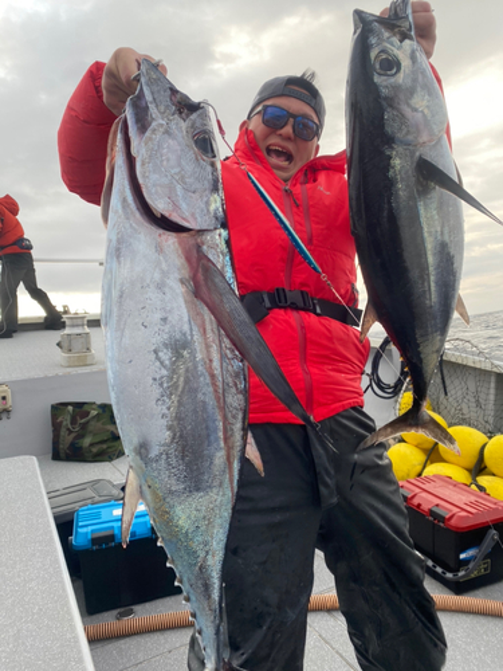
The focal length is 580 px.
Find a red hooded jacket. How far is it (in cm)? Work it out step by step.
Location: (262, 254)
Edge pixels: (87, 71), (364, 364)
Size in the image = √((364 − 87)² + (364 − 71)²) = 403 px
Actual size ≈ 80.4 cm
Distance from the camera = focal length × actual size / size in the image = 580 × 80.4 / 403 = 115.7 cm
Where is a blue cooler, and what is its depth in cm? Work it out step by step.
Location: (118, 561)
Edge pixels: (86, 506), (146, 600)
Size in the image = √((146 − 86)² + (600 − 506)²) = 112 px
Actual size ≈ 33.5 cm
Distance from the camera = focal length × actual size / size in the image = 580 × 33.5 / 112 = 173.5 cm
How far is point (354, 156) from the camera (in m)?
0.94
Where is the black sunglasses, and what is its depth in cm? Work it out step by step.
Location: (283, 118)
Edge pixels: (255, 110), (318, 133)
Size in the image = √((318 − 255)² + (133 − 110)²) = 67 px
Actual size ≈ 14.6 cm
Distance from the camera = focal length × actual size / size in the image = 580 × 14.6 / 67 = 126.4 cm
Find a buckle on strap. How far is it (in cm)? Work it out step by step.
Location: (295, 299)
Edge pixels: (274, 293), (318, 306)
Size in the image = √((318 − 274)² + (306 − 293)²) = 46 px
Actual size ≈ 9.2 cm
Distance from the camera = focal length × actual size / size in the image = 580 × 9.2 / 46 = 116.0 cm
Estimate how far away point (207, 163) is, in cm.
85.8
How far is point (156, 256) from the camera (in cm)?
80.3
